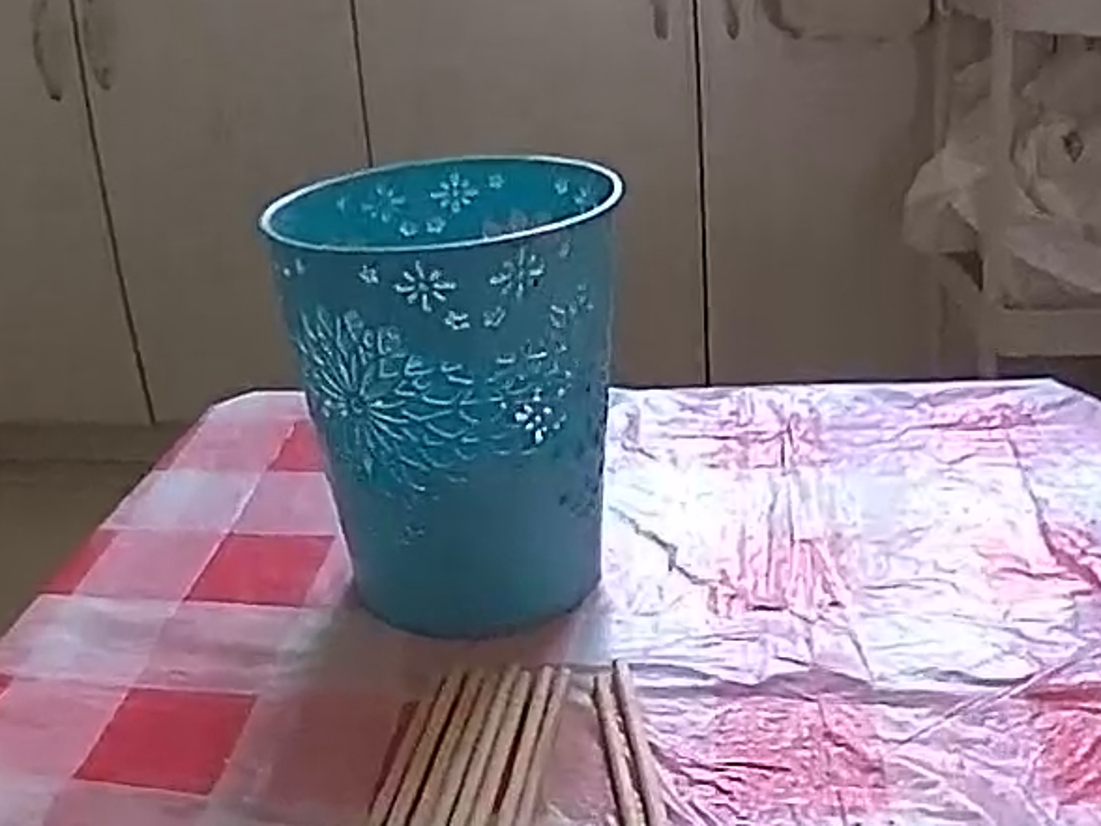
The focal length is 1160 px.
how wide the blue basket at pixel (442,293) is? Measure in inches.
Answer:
That'd be about 4.2 inches.
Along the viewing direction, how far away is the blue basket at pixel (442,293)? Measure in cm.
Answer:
35.9 centimetres.
